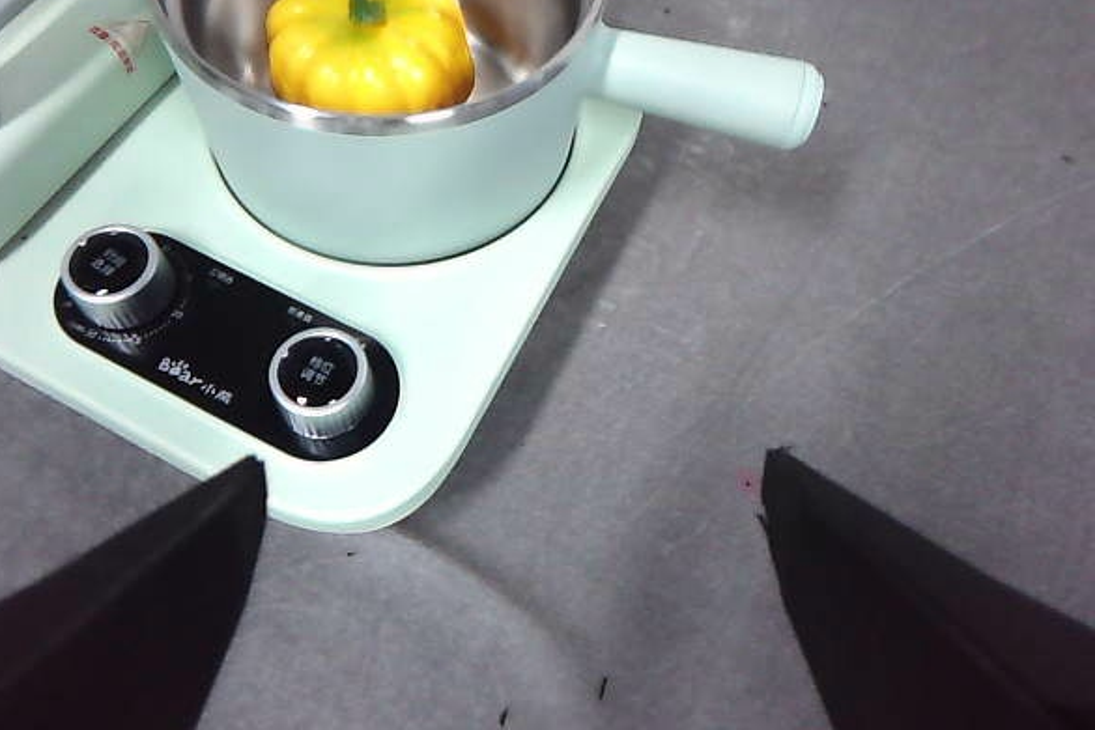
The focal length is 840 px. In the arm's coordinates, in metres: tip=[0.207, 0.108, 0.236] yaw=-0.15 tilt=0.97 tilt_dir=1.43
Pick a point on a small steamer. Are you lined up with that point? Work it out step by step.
Small steamer: at (402, 168)
Going straight down, the gripper lands at: (511, 702)
Error right in the picture ≈ -0.037 m
Error up in the picture ≈ 0.138 m
Picture right, in the arm's axes = (cos(yaw), sin(yaw)) = (cos(-0.15), sin(-0.15)) = (0.989, -0.149)
Picture up, in the arm's axes = (-sin(yaw), cos(yaw)) = (0.149, 0.989)
Move = error right × picture right + error up × picture up = -0.037 × (0.989, -0.149) + 0.138 × (0.149, 0.989) = (-0.016, 0.142) m
Target = tip + move = (0.207, 0.108) + (-0.016, 0.142) = (0.191, 0.250) m
Length of the move = √((-0.016)² + 0.142²) = 0.143 m
Lined up (within 0.02 m)? 0.143 ≥ 0.02, so no
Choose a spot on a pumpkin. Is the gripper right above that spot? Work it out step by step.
Pumpkin: at (369, 34)
Going straight down, the gripper lands at: (511, 702)
Error right in the picture ≈ -0.056 m
Error up in the picture ≈ 0.208 m
Picture right, in the arm's axes = (cos(yaw), sin(yaw)) = (cos(-0.15), sin(-0.15)) = (0.989, -0.149)
Picture up, in the arm's axes = (-sin(yaw), cos(yaw)) = (0.149, 0.989)
Move = error right × picture right + error up × picture up = -0.056 × (0.989, -0.149) + 0.208 × (0.149, 0.989) = (-0.024, 0.214) m
Target = tip + move = (0.207, 0.108) + (-0.024, 0.214) = (0.183, 0.322) m
Length of the move = √((-0.024)² + 0.214²) = 0.215 m
Lined up (within 0.02 m)? 0.215 ≥ 0.02, so no
